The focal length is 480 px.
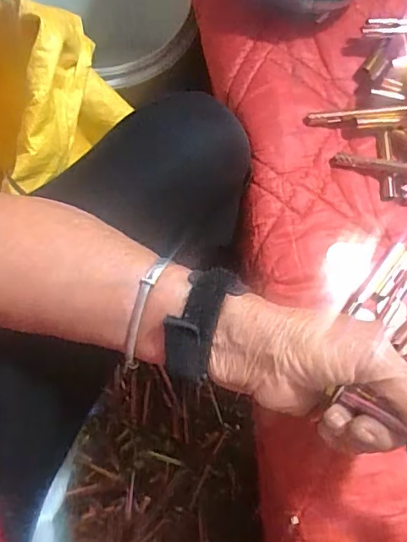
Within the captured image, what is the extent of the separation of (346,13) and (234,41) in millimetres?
110

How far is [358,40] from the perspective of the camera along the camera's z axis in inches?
16.00

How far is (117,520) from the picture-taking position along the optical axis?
705 millimetres

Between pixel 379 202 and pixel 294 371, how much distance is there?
0.180 metres

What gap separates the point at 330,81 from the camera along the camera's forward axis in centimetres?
40.9

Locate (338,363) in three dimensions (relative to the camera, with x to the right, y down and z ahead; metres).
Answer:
(0.073, 0.048, 0.260)

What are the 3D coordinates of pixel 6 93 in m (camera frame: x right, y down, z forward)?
(-0.228, -0.212, 0.585)

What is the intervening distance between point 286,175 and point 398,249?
0.355 feet

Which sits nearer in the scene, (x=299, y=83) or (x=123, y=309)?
(x=123, y=309)

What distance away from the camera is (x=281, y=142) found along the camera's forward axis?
1.285ft

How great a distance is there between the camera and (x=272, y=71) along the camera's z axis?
410 millimetres

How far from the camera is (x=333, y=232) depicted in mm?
377

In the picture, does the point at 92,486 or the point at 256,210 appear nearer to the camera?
the point at 256,210

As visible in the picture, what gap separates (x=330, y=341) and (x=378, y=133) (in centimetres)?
21.6

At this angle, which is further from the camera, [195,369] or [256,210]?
[256,210]

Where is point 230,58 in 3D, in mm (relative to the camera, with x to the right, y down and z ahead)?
(25, -198, 427)

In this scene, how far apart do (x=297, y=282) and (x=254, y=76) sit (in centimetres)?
18.9

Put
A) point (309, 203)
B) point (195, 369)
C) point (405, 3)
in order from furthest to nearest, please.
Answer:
point (405, 3) > point (309, 203) > point (195, 369)

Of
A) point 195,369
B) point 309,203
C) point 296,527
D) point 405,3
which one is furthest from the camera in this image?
point 405,3

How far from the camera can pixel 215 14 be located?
442 millimetres

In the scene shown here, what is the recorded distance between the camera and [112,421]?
2.452 feet

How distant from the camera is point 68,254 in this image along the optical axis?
0.313 metres

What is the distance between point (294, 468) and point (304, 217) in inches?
7.02
